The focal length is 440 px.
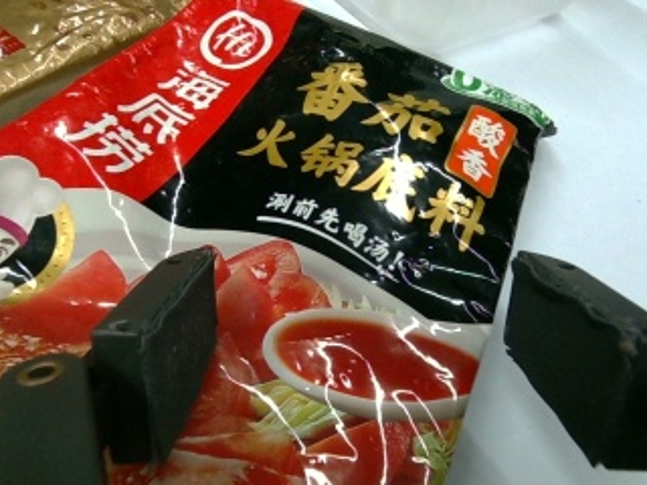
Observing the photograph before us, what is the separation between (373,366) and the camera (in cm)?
10.1

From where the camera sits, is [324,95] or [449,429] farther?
[324,95]

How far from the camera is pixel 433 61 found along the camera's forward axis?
0.519ft

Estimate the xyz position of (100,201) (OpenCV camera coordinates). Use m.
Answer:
(-0.059, -0.011, 0.115)

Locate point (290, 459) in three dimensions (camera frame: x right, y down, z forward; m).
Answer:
(-0.007, 0.043, 0.087)

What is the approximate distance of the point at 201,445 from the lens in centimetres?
8.3

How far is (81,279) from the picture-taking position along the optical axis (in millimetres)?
105

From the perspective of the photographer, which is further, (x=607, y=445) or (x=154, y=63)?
(x=154, y=63)

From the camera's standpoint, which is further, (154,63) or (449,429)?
(154,63)

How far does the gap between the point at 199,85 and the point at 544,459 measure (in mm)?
155

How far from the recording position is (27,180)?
0.11 m

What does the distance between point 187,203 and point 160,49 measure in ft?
0.22

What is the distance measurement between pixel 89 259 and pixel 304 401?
0.06 meters

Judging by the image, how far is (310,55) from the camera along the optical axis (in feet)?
0.49

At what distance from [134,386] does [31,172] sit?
0.08m

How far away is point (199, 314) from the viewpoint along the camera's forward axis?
7.8 centimetres

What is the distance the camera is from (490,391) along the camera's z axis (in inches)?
4.97

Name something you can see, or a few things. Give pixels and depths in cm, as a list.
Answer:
- packet [326, 182]: 12.3 cm
